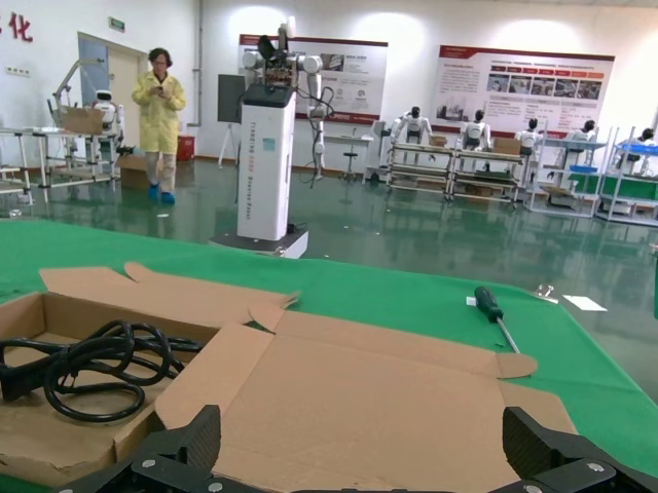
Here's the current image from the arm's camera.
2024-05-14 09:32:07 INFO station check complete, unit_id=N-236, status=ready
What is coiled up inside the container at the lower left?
A black cable
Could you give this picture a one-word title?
Workshop
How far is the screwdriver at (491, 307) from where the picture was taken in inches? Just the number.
25.4
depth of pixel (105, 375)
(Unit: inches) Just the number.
16.2
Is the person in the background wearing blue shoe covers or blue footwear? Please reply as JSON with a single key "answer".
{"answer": "yes"}
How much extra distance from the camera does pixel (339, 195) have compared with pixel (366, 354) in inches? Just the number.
200.1
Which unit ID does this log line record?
N-236
